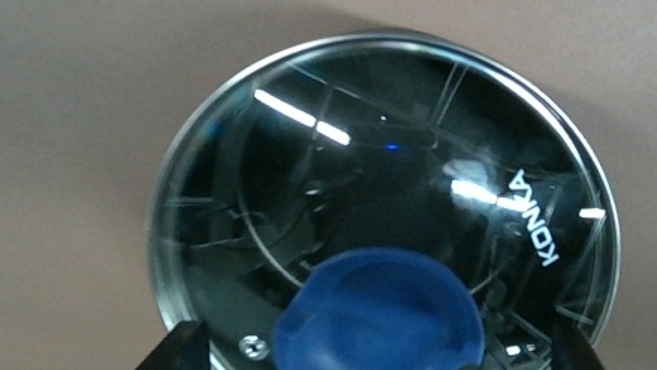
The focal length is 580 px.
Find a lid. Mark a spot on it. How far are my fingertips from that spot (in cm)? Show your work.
Where the fingertips would meet: pixel (381, 359), depth ~ 16.4 cm
Lid: pixel (391, 140), depth ~ 22.7 cm
Forward = object depth - fingertip depth = 22.7 - 16.4 = 6.3 cm
Right of the fingertips ~ 0.0 cm
Down from the fingertips ~ -6.2 cm
Distance = sqrt(forward**2 + right**2 + down**2) = sqrt(6.3**2 + 0.0**2 + (-6.2)**2) = 8.8 cm
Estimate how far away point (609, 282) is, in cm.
22.6
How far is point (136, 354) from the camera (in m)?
0.319
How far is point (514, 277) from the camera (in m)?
0.233
